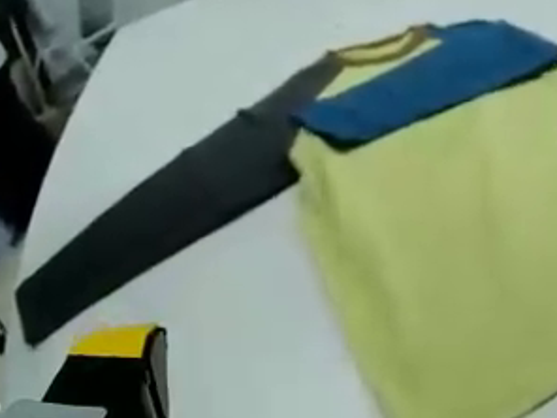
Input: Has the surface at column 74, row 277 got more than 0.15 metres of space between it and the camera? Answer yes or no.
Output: yes
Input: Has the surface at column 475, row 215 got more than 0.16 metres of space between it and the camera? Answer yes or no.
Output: yes
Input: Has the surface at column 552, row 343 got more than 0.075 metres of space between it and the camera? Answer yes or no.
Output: yes
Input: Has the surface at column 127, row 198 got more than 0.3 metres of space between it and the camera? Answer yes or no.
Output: yes
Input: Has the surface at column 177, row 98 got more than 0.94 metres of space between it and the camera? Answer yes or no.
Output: no
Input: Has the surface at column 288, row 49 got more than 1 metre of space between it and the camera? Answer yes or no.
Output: no
